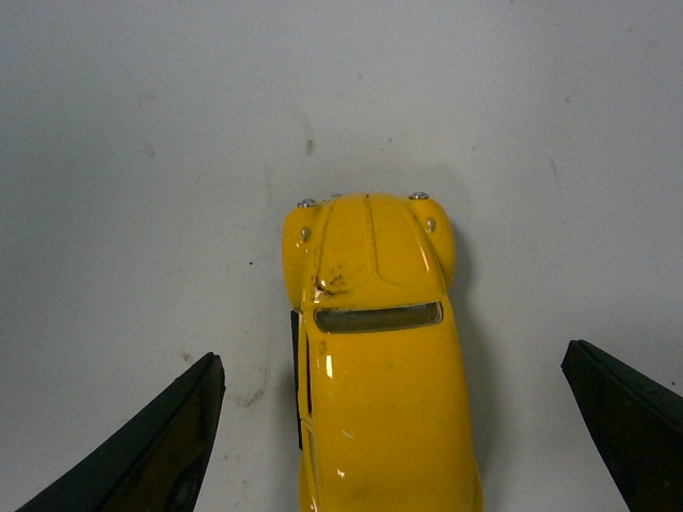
Operator: How far does the camera sit from the yellow beetle toy near <379, 352>? (Unit: centimeters)
Robot: 9.6
Operator: How much distance separates the camera from the spot at <195, 61>? (Unit: centimeters)
Robot: 15.9
Operator: Depth reading at the spot at <319, 331>? (Unit: centimeters)
Robot: 9.8
Operator: Checking: how far is the spot at <179, 296> from my camera right now? (Unit: centimeters)
Robot: 13.8
Operator: What depth would a depth sensor at the camera report for the spot at <241, 389>? (Unit: centimeters)
Robot: 13.2
Operator: Estimate the camera's range to the spot at <365, 143>. (Unit: centimeters)
Robot: 15.3
Operator: Range to the spot at <554, 48>? (Unit: centimeters)
Robot: 16.4
Operator: depth from camera for the spot at <666, 32>
(Unit: centimeters)
Robot: 16.6
